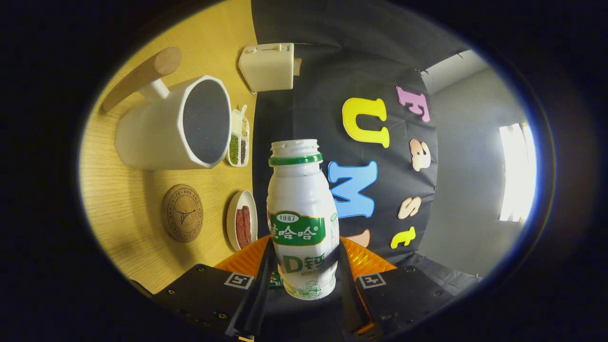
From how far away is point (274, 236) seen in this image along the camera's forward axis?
10.8 cm

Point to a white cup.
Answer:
[175,126]

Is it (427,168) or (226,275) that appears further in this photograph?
(427,168)

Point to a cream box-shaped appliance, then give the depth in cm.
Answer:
[267,66], 34.0 cm

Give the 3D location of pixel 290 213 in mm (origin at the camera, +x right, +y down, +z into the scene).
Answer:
(-11, 28, 99)

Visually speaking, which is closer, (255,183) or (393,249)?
(255,183)

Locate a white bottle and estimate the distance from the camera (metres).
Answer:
[301,209], 0.099 metres

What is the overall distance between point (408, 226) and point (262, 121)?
126.4 cm

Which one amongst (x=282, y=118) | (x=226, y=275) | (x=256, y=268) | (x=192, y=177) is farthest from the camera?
(x=282, y=118)

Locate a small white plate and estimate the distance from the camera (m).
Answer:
(232, 218), 0.290 m

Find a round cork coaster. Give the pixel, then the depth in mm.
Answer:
(182, 213), 156 mm

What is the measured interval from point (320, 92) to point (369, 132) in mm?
394

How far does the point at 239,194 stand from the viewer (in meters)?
0.36

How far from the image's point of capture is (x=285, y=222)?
0.329ft

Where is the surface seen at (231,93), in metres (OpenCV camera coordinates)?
(-0.228, -0.285, 0.359)

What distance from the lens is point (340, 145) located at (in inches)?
31.88

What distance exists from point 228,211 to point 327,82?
0.92 meters

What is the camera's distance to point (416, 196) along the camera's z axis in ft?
3.06

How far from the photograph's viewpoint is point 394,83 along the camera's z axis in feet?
2.77

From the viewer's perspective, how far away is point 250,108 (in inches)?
22.44

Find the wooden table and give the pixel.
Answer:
[123,199]

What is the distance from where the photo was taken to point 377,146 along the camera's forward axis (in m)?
0.85

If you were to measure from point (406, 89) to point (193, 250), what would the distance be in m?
1.51
